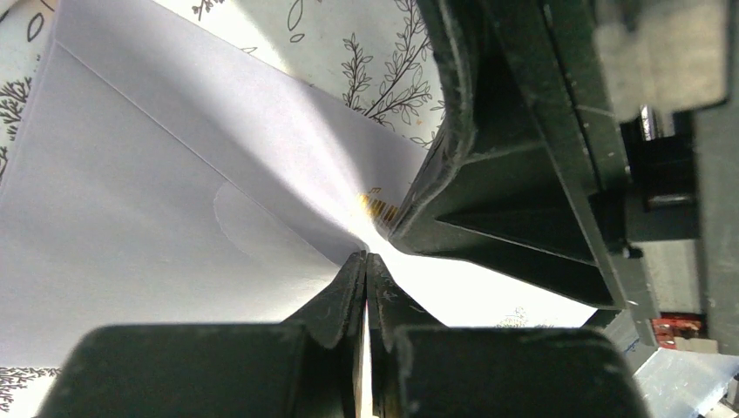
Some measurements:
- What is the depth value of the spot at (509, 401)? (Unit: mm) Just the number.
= 30
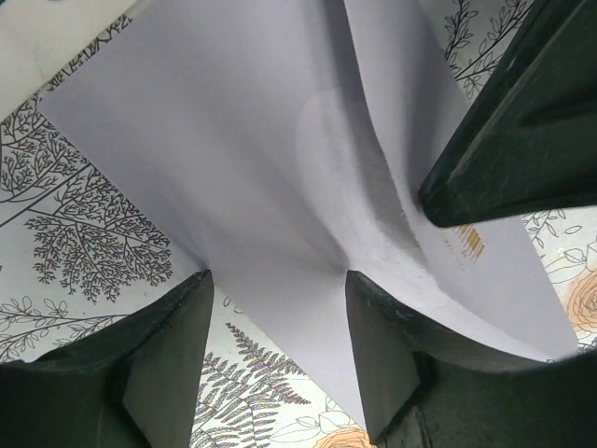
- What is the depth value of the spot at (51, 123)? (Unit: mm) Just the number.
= 118
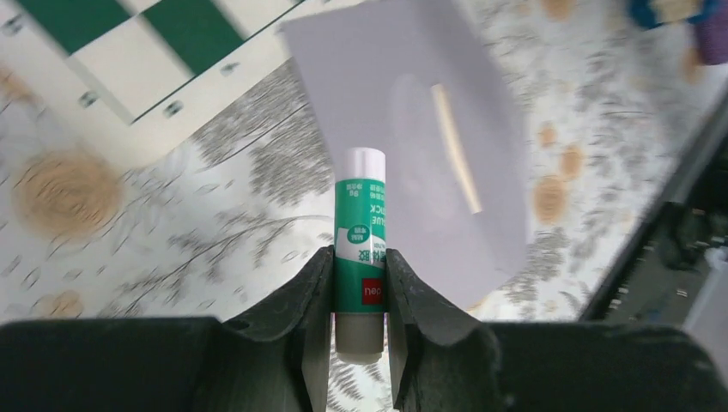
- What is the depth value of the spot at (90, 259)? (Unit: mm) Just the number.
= 175
